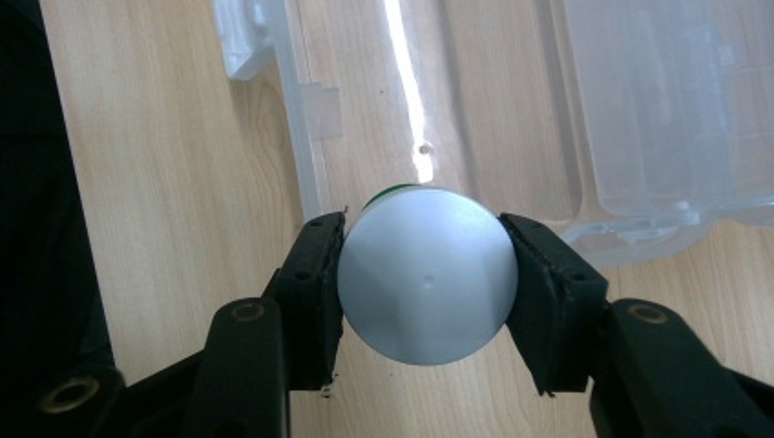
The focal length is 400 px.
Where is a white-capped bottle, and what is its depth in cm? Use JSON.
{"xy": [426, 274], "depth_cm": 8.6}
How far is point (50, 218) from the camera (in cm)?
29.6
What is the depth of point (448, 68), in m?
0.27
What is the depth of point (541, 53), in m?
0.28
